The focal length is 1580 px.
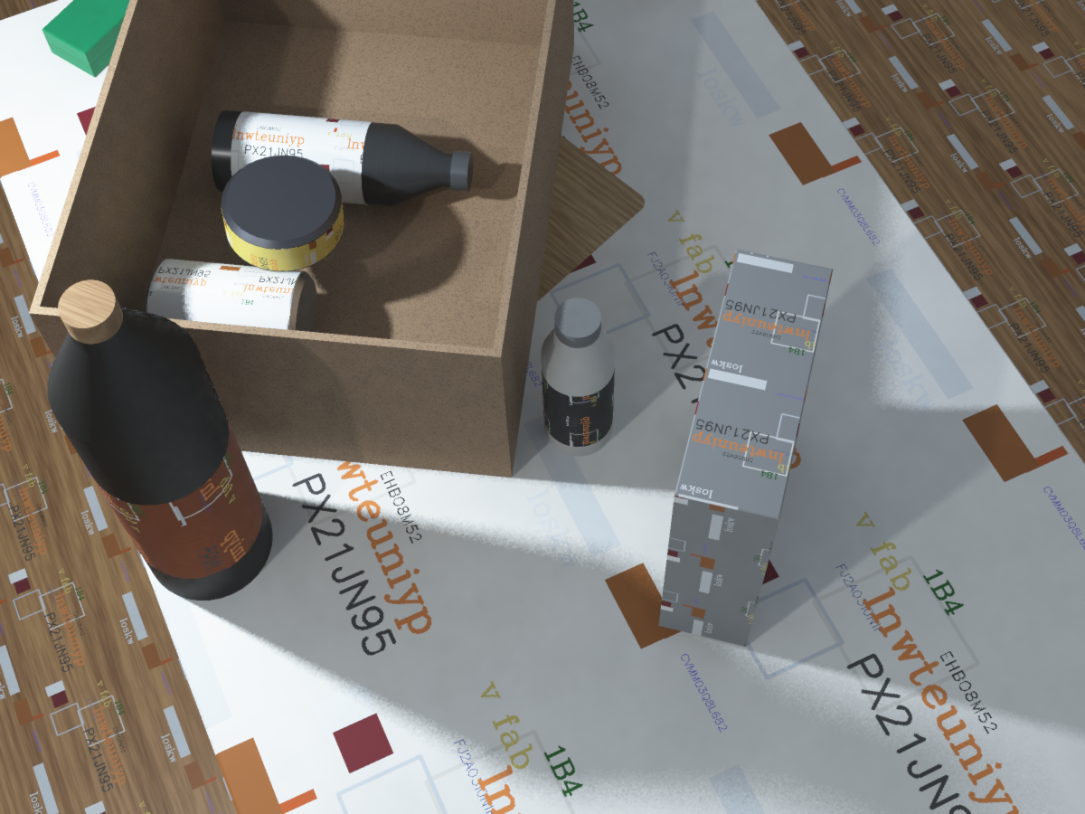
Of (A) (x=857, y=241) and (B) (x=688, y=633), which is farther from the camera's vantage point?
(A) (x=857, y=241)

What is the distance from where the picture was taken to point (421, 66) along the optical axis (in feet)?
4.254

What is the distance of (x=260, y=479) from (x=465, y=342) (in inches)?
7.12

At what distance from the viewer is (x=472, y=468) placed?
3.651ft

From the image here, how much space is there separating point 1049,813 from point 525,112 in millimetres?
656

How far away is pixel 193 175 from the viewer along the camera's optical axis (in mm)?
1249

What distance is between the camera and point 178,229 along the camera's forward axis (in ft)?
4.017

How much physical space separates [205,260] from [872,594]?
557 mm

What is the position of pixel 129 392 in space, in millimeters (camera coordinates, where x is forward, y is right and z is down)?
(859, -225, -8)

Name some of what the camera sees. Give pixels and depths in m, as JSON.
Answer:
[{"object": "box", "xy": [741, 445], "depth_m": 0.896}]

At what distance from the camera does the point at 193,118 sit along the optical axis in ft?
4.151

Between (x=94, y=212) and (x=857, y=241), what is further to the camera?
(x=857, y=241)

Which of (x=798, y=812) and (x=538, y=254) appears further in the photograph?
(x=538, y=254)

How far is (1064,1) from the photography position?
7.926 feet

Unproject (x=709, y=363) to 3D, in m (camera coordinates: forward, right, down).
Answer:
(0.922, 0.097, -0.026)

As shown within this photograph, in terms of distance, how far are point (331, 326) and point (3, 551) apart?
1023 mm

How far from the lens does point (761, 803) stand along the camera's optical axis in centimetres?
100.6

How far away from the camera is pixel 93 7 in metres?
1.299
